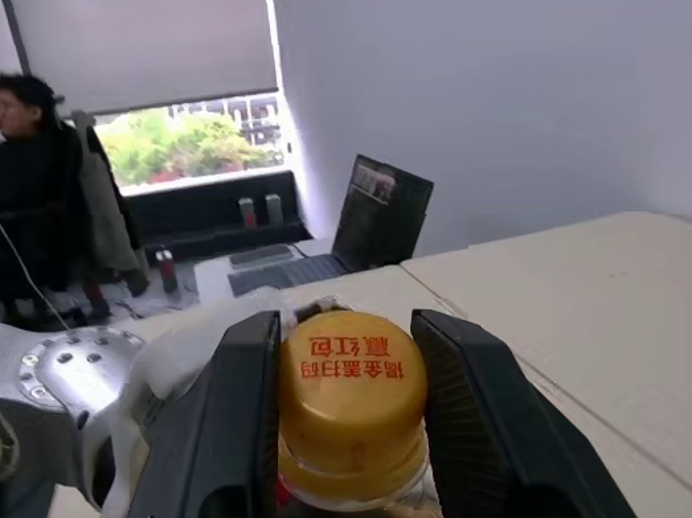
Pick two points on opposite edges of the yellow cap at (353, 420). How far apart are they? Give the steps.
Physical span ≈ 3.4 cm
Opposite edges: (353, 311), (353, 510)
Apparent span = 510 − 311 = 199 px
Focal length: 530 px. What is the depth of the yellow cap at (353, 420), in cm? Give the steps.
Depth = focal length × physical span ÷ apparent span = 530 × 3.4 ÷ 199 = 9.1 cm
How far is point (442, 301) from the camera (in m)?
0.57
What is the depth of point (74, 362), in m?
0.23
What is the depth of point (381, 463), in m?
0.08
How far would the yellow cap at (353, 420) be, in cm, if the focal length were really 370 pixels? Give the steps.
Depth = focal length × physical span ÷ apparent span = 370 × 3.4 ÷ 199 = 6.3 cm
